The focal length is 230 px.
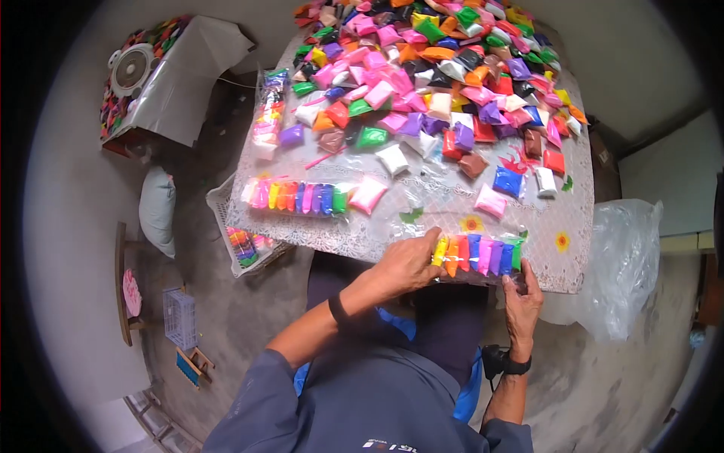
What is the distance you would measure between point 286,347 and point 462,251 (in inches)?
13.21

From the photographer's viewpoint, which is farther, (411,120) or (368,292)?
(411,120)

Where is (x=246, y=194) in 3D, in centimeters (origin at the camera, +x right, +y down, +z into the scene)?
(-29.4, -7.2, 46.1)

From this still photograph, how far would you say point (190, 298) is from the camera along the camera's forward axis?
1.17 m

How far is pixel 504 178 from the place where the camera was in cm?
42.2

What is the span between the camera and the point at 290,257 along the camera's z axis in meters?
1.11

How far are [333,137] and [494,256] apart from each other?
40.6cm

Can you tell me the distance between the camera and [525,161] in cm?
42.8

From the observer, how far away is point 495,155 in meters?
0.43

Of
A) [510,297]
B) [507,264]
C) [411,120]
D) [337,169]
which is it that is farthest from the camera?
[337,169]

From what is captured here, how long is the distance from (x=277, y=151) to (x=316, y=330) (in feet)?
1.36

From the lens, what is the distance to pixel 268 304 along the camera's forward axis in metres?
1.11

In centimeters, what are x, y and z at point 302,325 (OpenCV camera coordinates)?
(-11.4, 14.9, 31.5)

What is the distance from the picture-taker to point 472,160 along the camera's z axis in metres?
0.43

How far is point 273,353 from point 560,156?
695mm

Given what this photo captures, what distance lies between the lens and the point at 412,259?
0.34m

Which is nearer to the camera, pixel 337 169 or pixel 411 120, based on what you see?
pixel 411 120

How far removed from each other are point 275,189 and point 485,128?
467mm

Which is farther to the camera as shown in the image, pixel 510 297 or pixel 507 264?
pixel 507 264

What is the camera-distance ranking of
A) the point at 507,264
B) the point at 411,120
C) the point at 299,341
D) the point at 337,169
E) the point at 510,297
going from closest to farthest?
1. the point at 299,341
2. the point at 510,297
3. the point at 507,264
4. the point at 411,120
5. the point at 337,169

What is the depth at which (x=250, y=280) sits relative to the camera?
1134 millimetres

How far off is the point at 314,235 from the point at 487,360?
0.43 meters

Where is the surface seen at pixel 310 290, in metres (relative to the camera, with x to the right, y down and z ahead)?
(-0.175, 0.165, 0.572)
